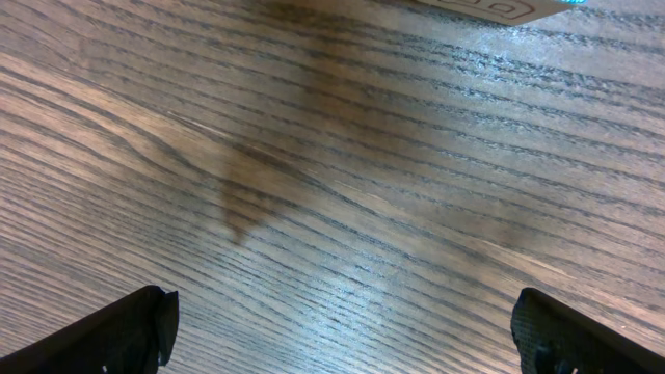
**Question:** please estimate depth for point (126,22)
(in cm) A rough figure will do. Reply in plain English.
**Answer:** The z-distance from the camera to point (126,22) is 10 centimetres.

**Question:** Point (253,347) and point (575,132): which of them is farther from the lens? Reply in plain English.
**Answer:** For point (253,347) versus point (575,132), the deeper object is point (253,347).

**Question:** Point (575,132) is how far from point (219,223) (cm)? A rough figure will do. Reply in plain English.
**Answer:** Measured point to point, point (219,223) and point (575,132) are 12 centimetres apart.

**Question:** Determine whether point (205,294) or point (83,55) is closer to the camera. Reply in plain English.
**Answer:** Between point (205,294) and point (83,55), the one that comes first in depth is point (83,55).

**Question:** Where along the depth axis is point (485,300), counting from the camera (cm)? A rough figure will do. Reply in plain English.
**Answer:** The picture puts point (485,300) at a depth of 12 centimetres.

